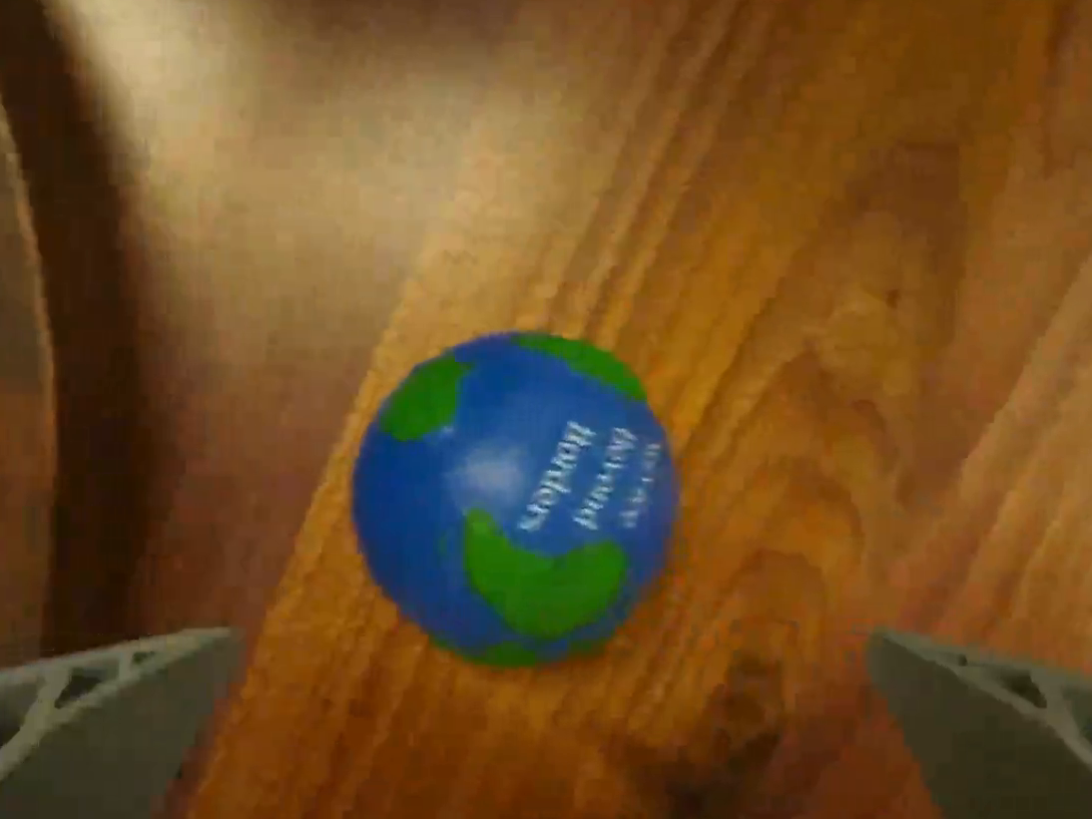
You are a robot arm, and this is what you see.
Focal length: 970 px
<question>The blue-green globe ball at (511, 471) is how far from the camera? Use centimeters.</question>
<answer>Close to 16.6 cm.</answer>
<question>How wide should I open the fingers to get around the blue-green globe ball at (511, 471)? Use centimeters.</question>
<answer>Somewhere near 6.0 cm.</answer>
